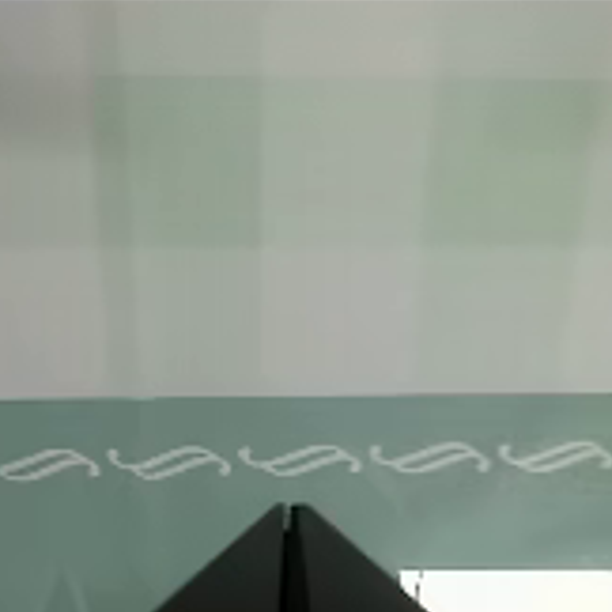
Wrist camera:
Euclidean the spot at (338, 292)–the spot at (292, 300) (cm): 1.2
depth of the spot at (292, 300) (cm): 23.5
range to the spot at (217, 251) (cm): 22.9
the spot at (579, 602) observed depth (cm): 27.6
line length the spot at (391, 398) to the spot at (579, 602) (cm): 9.8
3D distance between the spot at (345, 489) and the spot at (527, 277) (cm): 8.0
